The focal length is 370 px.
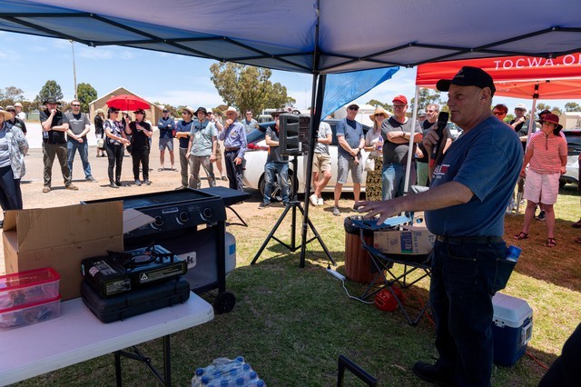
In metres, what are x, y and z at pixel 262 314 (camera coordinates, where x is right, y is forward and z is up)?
(-0.25, 3.41, -1.11)

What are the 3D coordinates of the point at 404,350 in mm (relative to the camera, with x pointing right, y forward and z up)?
(899, 2939, -1236)

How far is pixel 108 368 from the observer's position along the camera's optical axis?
2.63 metres

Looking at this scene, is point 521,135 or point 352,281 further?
point 521,135

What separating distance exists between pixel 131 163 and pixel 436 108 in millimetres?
10951

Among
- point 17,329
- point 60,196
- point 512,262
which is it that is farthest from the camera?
point 60,196

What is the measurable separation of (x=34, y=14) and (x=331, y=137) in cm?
547

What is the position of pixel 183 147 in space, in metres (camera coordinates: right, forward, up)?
(-2.52, 8.80, 1.08)

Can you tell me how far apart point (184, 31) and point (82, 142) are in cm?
718

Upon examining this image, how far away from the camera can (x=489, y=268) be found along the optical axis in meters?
2.09

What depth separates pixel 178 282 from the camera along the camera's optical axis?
1.75m

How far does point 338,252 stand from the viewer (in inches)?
202

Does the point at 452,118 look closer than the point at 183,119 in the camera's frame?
Yes

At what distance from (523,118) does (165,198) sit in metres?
7.87

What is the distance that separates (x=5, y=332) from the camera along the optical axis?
4.80ft

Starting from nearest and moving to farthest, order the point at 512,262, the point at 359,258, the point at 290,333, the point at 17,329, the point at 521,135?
the point at 17,329 → the point at 512,262 → the point at 290,333 → the point at 359,258 → the point at 521,135

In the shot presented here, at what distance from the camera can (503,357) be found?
2.77m

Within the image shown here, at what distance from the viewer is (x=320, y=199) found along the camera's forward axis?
25.5 ft

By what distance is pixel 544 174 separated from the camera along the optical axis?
5539 millimetres

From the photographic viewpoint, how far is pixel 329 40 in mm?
3473

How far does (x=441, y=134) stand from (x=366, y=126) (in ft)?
18.1

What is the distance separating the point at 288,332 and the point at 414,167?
4.17m

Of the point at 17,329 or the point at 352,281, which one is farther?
the point at 352,281
